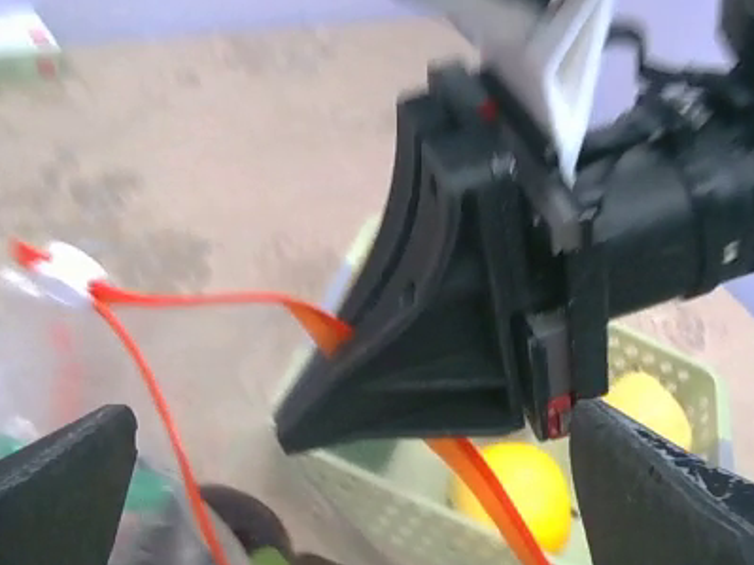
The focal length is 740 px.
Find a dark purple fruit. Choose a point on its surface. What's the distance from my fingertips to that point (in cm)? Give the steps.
Where the fingertips would meet: at (350, 417), depth ≈ 14.8 cm
Dark purple fruit: at (250, 518), depth ≈ 26.5 cm
Ahead = object depth − fingertip depth = 26.5 − 14.8 = 11.7 cm
Right of the fingertips ≈ -4.3 cm
Down from the fingertips ≈ 5.6 cm
Distance = √(ahead² + right² + down²) = √(11.7² + (-4.3)² + 5.6²) = 13.7 cm
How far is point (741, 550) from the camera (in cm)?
7.9
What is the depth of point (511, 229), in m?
0.183
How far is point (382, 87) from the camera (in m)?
0.805
